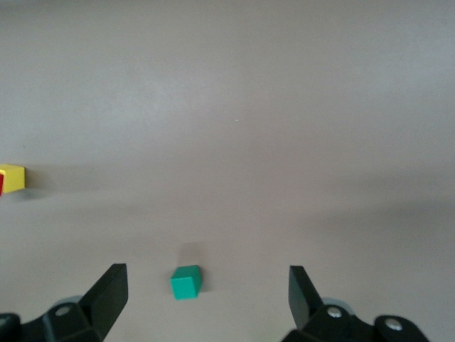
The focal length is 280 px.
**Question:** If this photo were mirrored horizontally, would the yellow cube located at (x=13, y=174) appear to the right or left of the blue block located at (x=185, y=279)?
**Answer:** Right.

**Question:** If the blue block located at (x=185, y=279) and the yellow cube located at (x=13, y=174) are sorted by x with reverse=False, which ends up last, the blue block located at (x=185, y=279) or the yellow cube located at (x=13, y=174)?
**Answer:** The blue block.

